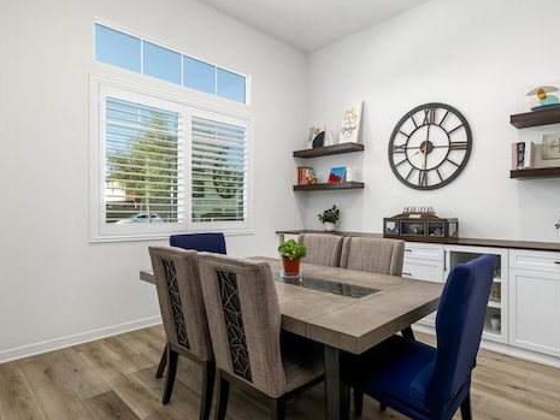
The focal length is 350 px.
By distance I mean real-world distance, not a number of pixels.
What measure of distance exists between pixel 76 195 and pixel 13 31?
4.31ft

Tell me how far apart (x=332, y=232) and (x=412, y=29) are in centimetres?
257

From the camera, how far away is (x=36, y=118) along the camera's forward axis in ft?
9.86

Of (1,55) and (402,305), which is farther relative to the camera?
(1,55)

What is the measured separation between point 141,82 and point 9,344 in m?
2.50

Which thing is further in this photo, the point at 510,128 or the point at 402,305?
the point at 510,128

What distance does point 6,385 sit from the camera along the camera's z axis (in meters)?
2.49

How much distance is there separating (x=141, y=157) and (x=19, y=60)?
1127 millimetres

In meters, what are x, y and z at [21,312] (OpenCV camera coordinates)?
(-2.02, 0.81, 2.94)

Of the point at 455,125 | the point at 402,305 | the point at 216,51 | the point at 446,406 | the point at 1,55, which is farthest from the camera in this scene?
the point at 216,51

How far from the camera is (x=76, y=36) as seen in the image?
319 cm

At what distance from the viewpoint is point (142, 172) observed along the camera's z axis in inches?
141

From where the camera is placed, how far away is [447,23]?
3.55m

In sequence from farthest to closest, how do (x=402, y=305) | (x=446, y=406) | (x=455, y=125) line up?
(x=455, y=125) → (x=402, y=305) → (x=446, y=406)

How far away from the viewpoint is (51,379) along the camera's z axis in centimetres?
255

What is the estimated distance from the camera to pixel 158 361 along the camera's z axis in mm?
2802

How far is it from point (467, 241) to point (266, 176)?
2593 mm

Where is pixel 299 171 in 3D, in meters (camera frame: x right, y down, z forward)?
(0.29, -0.54, 4.92)

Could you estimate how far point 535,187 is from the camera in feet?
9.56

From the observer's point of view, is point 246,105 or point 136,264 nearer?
point 136,264

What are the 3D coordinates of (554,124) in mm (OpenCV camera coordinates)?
(2397, -745, 2820)

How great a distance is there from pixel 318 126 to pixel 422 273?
8.59 ft

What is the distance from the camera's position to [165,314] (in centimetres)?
217
